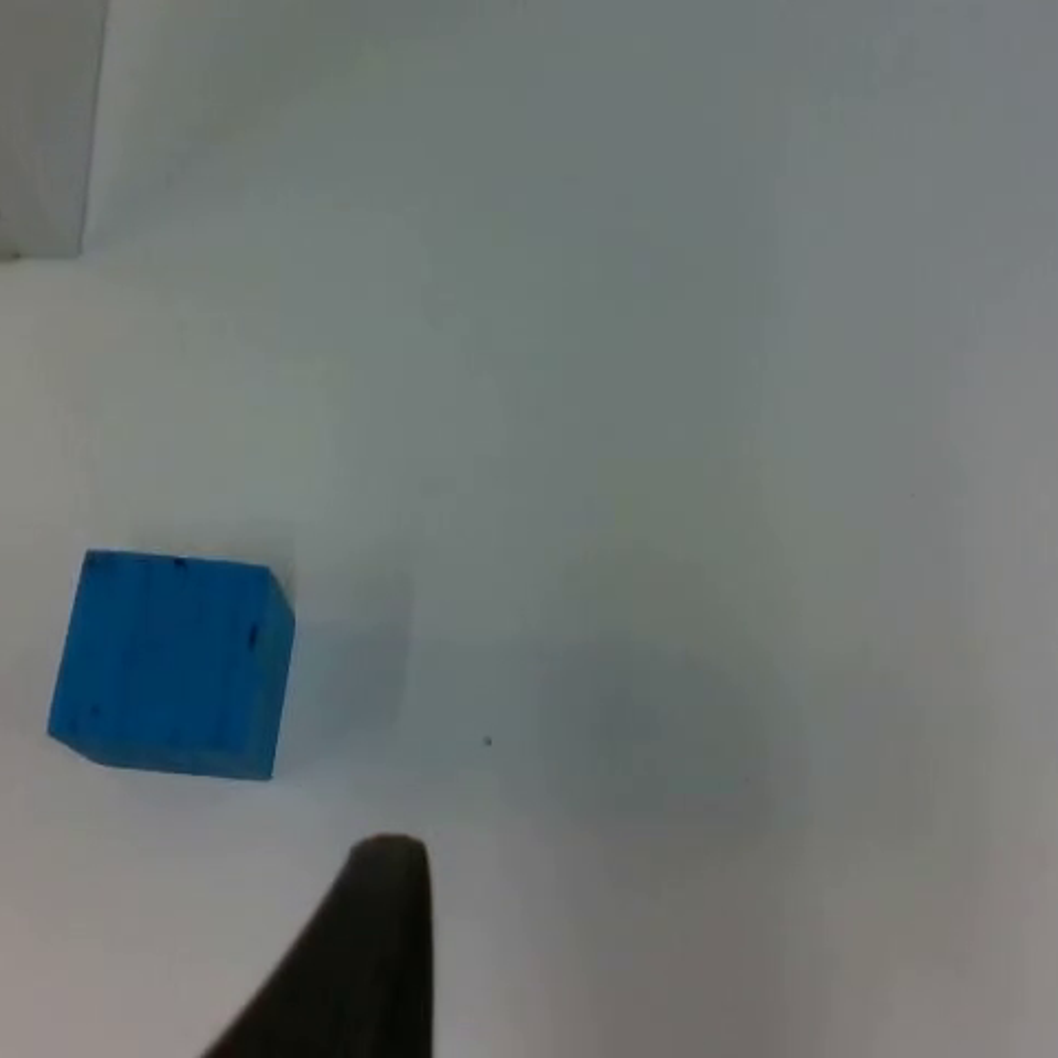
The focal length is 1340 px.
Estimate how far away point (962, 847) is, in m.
0.375
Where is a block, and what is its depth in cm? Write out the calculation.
Position in the image: (173, 664)
Edges: (157, 771), (188, 559)
Apparent size = √((188 − 157)² + (771 − 559)²) = 214 px
Actual size ≈ 6.0 cm
Distance = focal length × actual size / apparent size = 1340 × 6.0 / 214 = 37.6 cm
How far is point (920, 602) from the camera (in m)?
0.399
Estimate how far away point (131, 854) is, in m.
0.381
